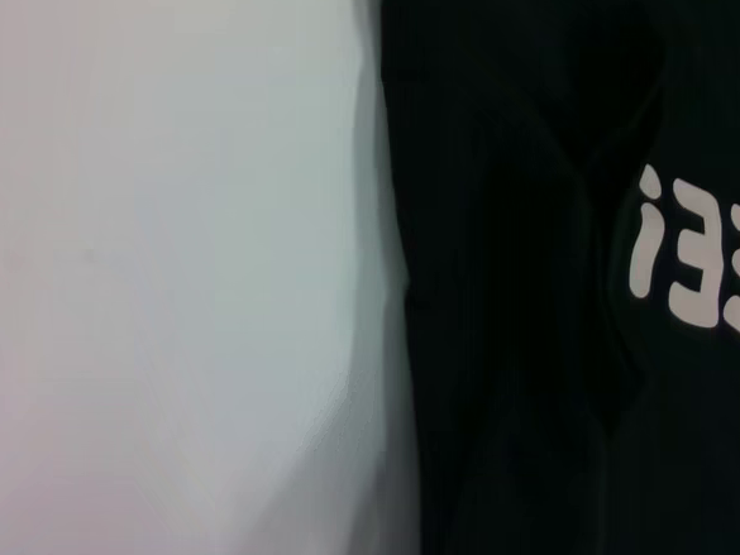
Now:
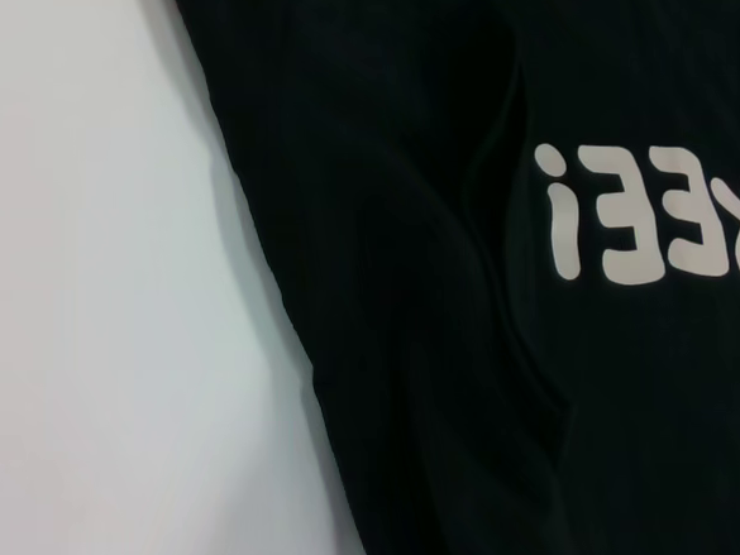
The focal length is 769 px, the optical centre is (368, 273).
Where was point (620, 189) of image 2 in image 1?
[701, 231]
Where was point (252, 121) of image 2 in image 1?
[413, 40]
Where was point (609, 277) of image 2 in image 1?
[670, 308]
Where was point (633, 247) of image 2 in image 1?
[697, 289]
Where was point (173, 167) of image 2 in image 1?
[332, 57]
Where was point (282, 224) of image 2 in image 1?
[413, 145]
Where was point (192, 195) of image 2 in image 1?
[341, 89]
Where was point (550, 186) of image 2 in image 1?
[644, 205]
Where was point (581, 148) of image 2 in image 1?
[677, 181]
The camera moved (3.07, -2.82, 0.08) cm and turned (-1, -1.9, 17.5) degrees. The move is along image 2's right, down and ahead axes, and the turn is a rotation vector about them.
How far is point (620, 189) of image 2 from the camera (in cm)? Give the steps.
Match in image 1: (701, 231)
Lens distortion: small
With the camera's turn undone = (701, 231) rotated by (1, 1.9, -17.5) degrees = (701, 113)
Shift in x = 701 - 620 = 81 px
Pixels from centre = 701 - 368 = 333 px
Depth = (focal length · move right - pixels from centre · move ahead) / shift = (769 · 3.07 - 333 · 0.08) / 81 = (2360.83 - 26.64) / 81 = 2334.19 / 81 = 28.8 cm
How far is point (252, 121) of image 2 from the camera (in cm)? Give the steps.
Match in image 1: (413, 40)
Lens distortion: small
With the camera's turn undone = (413, 40) rotated by (1, 1.9, -17.5) degrees = (364, 19)
Shift in x = 364 - 252 = 112 px
Pixels from centre = 364 - 368 = -4 px
Depth = (focal length · move right - pixels from centre · move ahead) / shift = (769 · 3.07 - (-4) · 0.08) / 112 = (2360.83 - (-0.32)) / 112 = 2361.15 / 112 = 21.1 cm
